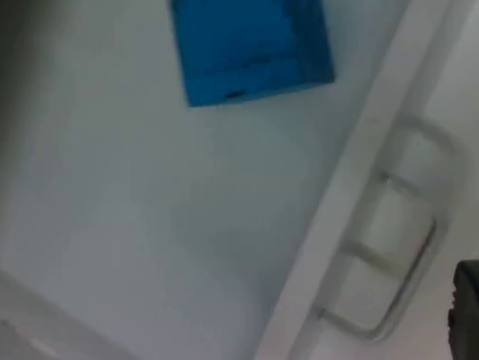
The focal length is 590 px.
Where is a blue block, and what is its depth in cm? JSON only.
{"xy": [250, 28], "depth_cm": 22.5}
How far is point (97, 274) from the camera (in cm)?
33.5
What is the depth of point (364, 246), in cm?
25.9
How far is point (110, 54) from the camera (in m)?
0.319
